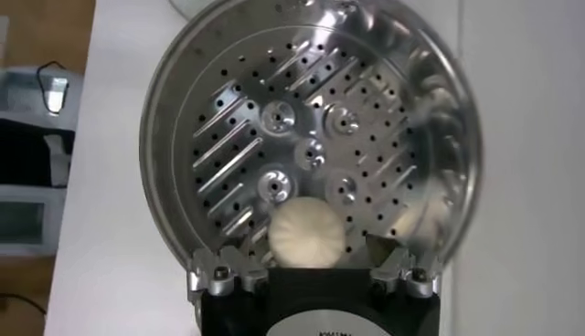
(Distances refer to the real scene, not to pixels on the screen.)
The straight-line distance between pixel [67, 57] and pixel [8, 246] is 723 mm.
Depth-wise, of pixel [79, 141] and pixel [8, 246], the nearer is pixel [79, 141].
Measured point to point, pixel [515, 257] and pixel [558, 126] are 252 mm apart.
Looking through the camera, pixel [64, 15] is about 1180 mm away.
From the look of it, pixel [353, 308] is 134 mm from the camera.
The distance from the camera to pixel [515, 257] is 508 mm.
